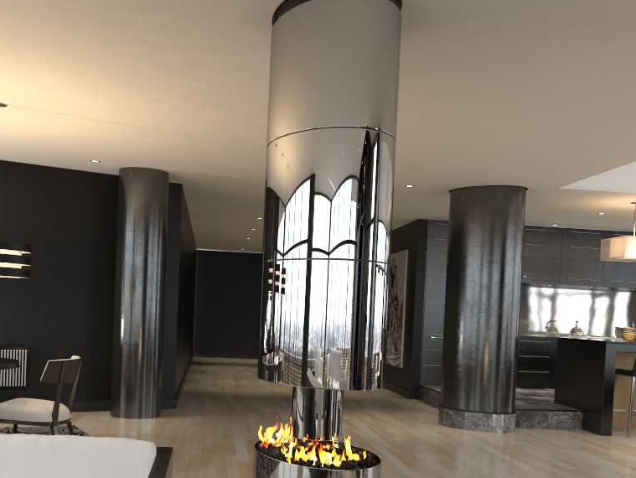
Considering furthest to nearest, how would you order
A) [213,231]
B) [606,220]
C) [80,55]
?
[213,231] > [606,220] > [80,55]

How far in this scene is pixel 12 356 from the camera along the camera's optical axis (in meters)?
7.37

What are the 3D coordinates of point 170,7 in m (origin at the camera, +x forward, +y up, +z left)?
(3.88, 1.15, 0.74)

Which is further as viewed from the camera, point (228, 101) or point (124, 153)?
point (124, 153)

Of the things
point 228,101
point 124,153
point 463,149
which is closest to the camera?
point 228,101

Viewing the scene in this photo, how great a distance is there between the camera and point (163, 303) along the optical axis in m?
8.27

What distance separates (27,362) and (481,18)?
5713mm

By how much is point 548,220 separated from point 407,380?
10.3 feet

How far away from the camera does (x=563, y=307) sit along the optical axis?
12.2 meters

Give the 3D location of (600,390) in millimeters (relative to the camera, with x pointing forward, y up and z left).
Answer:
(8286, -1710, -3203)

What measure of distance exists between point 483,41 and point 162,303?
5.13m

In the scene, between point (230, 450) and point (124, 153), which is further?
point (124, 153)

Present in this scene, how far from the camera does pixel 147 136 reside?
6689 mm

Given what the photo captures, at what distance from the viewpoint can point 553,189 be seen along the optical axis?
332 inches

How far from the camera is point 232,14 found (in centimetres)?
394

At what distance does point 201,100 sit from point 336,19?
222cm

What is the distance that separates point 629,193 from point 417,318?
12.3 feet

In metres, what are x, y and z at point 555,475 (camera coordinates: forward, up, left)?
(5.89, -1.92, -1.95)

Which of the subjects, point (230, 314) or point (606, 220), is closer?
point (606, 220)

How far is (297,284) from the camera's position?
11.3 ft

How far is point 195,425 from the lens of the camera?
7611 millimetres

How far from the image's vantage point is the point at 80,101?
223 inches

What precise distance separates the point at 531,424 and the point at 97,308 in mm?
5229
